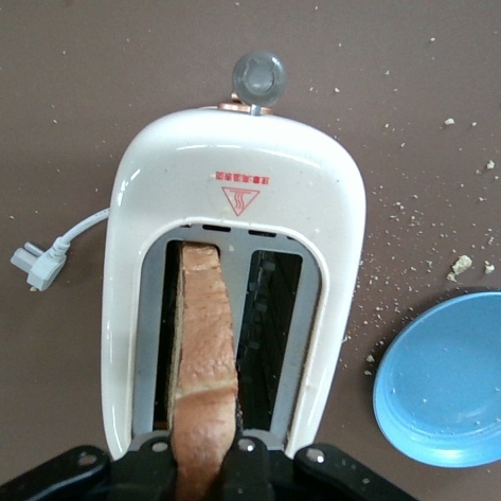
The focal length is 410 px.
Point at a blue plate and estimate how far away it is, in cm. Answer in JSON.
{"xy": [473, 381], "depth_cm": 40.9}
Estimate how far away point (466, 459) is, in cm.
42.0
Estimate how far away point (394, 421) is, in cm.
41.5
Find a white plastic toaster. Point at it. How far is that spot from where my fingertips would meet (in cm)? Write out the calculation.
Where the fingertips would meet: at (210, 413), depth ≈ 16.4 cm
White plastic toaster: at (236, 177), depth ≈ 18.2 cm
Forward = object depth - fingertip depth = 18.2 - 16.4 = 1.8 cm
Right of the fingertips ≈ 1.0 cm
Down from the fingertips ≈ -9.8 cm
Straight-line distance = √(forward² + right² + down²) = √(1.8² + 1.0² + (-9.8)²) = 10.0 cm
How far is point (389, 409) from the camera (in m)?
0.412
